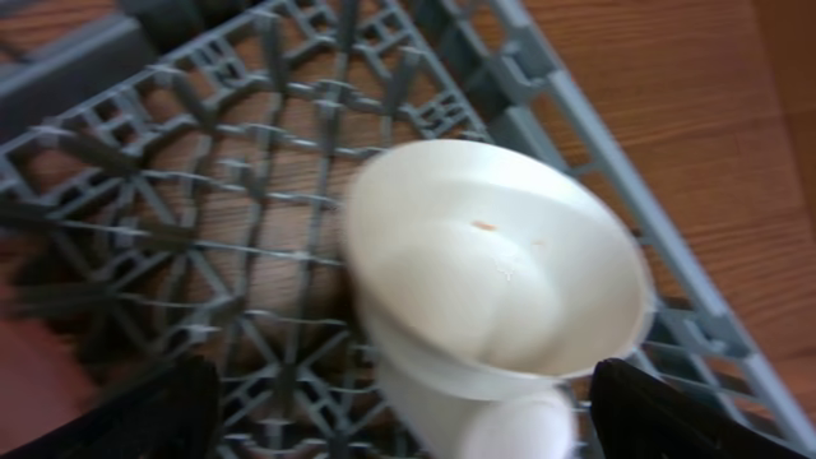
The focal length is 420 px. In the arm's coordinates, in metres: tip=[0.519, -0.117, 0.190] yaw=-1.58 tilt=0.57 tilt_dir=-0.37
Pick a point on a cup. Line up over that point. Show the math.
Cup: pixel (500, 273)
Going straight down, the gripper lands at: (342, 306)
Offset right in the image ≈ 0.066 m
Offset up in the image ≈ 0.024 m
Image right, in the arm's axes = (cos(yaw), sin(yaw)) = (cos(-1.58), sin(-1.58)) = (-0.009, -1.000)
Image up, in the arm's axes = (-sin(yaw), cos(yaw)) = (1.000, -0.009)
Move = offset right × image right + offset up × image up = 0.066 × (-0.009, -1.000) + 0.024 × (1.000, -0.009) = (0.023, -0.066) m
Goal = tip + move = (0.519, -0.117) + (0.023, -0.066) = (0.542, -0.183) m
Distance to move = √(0.023² + (-0.066)²) = 0.070 m
Lined up before moving (within 0.02 m)? 0.070 ≥ 0.02, so no
